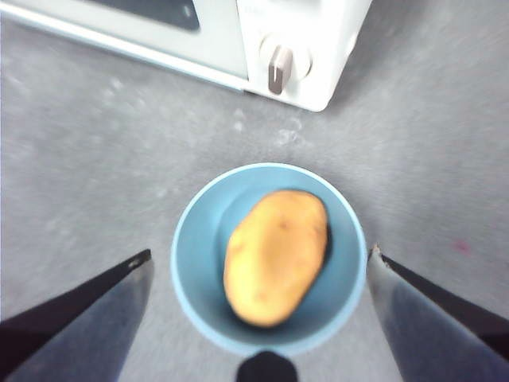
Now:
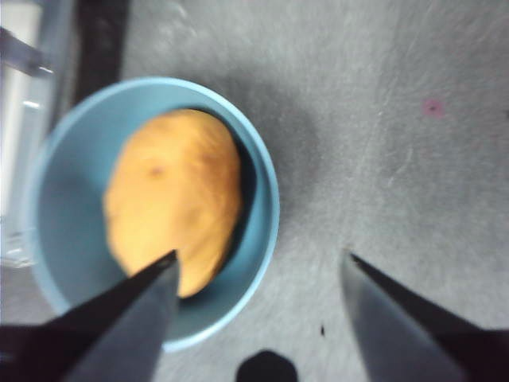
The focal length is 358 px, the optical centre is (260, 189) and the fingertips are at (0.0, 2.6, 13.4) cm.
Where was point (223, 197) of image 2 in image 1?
[319, 259]
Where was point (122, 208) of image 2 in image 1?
[248, 243]
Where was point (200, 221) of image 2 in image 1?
[302, 270]
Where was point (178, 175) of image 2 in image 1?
[299, 233]
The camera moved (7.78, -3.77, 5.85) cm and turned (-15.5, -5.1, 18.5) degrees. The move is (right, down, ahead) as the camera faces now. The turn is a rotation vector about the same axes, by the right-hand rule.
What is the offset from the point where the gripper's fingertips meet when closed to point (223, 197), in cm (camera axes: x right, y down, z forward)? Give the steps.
Same point in image 1: (319, 259)
Lens distortion: small
Corrected for the turn = (319, 259) rotated by (15.5, 5.1, -18.5) degrees = (355, 135)
Disparity in x = 355 - 223 = 132 px
Pixels from centre = 355 - 260 = 95 px
Depth = (focal length · move right - pixels from centre · move ahead) / disparity = (358 · 7.78 - 95 · 5.85) / 132 = (2785.24 - 555.75) / 132 = 2229.49 / 132 = 16.9 cm
Right of the camera = (x - centre x) · depth / focal length = (223 - 260) · 16.9 / 358 = -1.7 cm
Down from the camera = (y - centre y) · depth / focal length = (197 - 189) · 16.9 / 358 = 0.4 cm
Offset = (right, down, depth) - fingertips = (-1.7, 0.4, 16.9) - (0.0, 2.6, 13.4) = (-1.7, -2.2, 3.5) cm
Would closing now pinch that exact spot? no
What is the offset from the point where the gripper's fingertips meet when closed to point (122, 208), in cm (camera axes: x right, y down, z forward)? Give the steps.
Same point in image 1: (248, 243)
Lens distortion: small
Corrected for the turn = (248, 243) rotated by (15.5, 5.1, -18.5) degrees = (282, 143)
Disparity in x = 282 - 122 = 160 px
Pixels from centre = 282 - 260 = 22 px
Depth = (focal length · move right - pixels from centre · move ahead) / disparity = (358 · 7.78 - 22 · 5.85) / 160 = (2785.24 - 128.7) / 160 = 2656.54 / 160 = 16.6 cm
Right of the camera = (x - centre x) · depth / focal length = (122 - 260) · 16.6 / 358 = -6.4 cm
Down from the camera = (y - centre y) · depth / focal length = (208 - 189) · 16.6 / 358 = 0.9 cm
Offset = (right, down, depth) - fingertips = (-6.4, 0.9, 16.6) - (0.0, 2.6, 13.4) = (-6.4, -1.7, 3.2) cm
Would closing now pinch that exact spot? no
